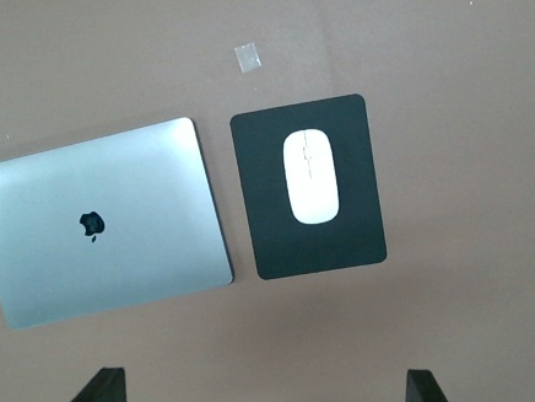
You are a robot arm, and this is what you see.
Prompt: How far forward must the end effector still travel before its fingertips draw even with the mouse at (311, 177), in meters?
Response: 0.419 meters.

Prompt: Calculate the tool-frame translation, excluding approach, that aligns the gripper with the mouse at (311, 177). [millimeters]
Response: Right 26 millimeters, up 54 millimeters.

